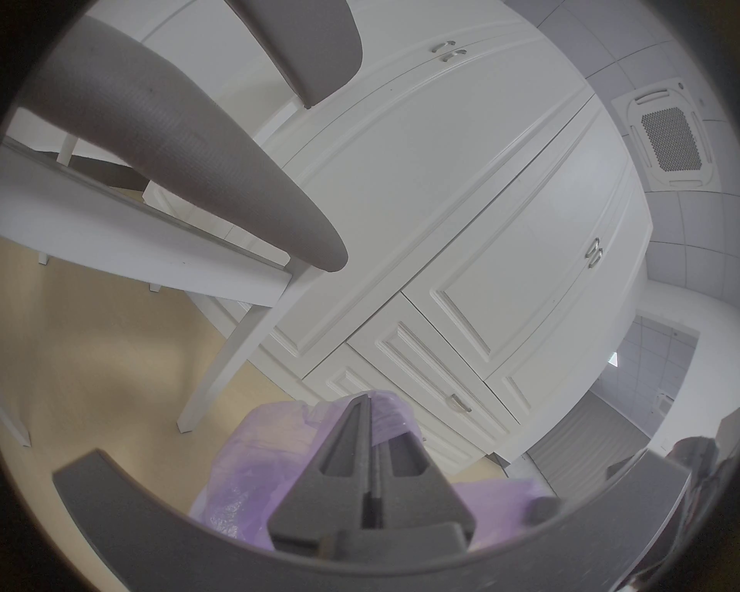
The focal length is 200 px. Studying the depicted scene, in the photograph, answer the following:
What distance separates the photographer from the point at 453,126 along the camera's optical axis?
0.375m

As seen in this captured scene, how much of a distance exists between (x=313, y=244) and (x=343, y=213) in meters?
0.327

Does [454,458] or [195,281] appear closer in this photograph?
[195,281]

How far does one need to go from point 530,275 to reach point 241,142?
0.647 meters

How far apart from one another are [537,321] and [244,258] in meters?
0.718

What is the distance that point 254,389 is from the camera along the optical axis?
457 mm

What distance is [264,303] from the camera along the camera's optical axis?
176mm

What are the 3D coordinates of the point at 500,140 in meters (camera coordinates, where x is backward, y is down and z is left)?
(-0.380, -0.409, -0.343)

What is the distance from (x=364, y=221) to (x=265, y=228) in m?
0.358

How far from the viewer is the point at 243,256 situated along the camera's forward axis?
130 mm

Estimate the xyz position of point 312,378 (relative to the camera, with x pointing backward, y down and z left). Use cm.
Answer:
(-51.4, 22.4, 15.7)

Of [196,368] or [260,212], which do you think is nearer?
[260,212]

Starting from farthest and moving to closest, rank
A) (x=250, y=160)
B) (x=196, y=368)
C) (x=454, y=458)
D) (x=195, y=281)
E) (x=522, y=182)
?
(x=454, y=458) → (x=522, y=182) → (x=196, y=368) → (x=195, y=281) → (x=250, y=160)

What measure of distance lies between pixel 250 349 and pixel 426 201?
441mm

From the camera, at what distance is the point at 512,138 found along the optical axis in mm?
376

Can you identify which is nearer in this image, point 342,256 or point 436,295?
point 342,256

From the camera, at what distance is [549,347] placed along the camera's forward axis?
20.57 inches

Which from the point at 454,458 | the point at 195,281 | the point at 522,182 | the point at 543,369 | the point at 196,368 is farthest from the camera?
the point at 454,458

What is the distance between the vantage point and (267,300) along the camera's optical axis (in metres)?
0.176

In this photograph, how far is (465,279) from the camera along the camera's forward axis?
0.462 meters

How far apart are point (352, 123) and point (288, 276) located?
0.432m

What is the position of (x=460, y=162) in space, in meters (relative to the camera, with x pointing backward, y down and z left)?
(-0.397, -0.322, -0.218)

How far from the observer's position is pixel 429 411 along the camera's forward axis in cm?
54.7
